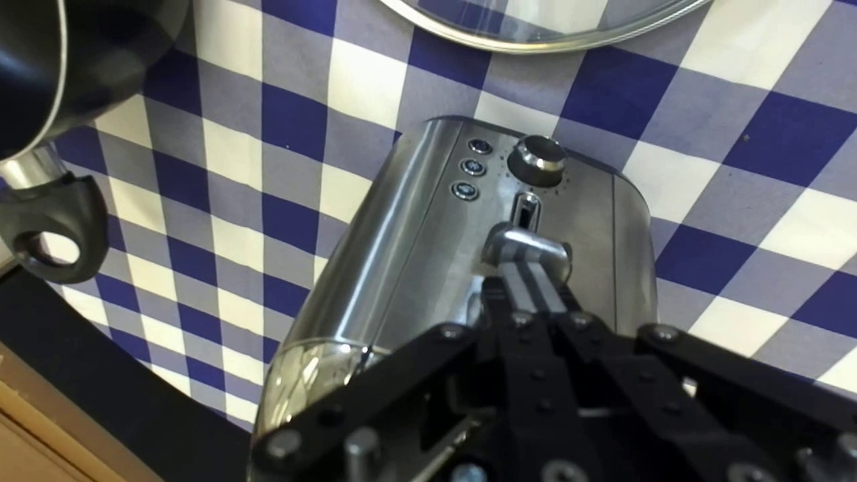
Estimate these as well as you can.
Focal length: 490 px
Can you tell whether the round knob is broader than 5 cm?

no

Of the lever and the narrow groove, which is a longer way from the camera? Answer in a sentence.

Comparing the narrow groove and the lever, the more distant object is the narrow groove.

How far off is the round knob from whoever took this picture? Roughly is fine. Answer in a sentence.

Looking through the camera, the round knob is about 23 cm away.

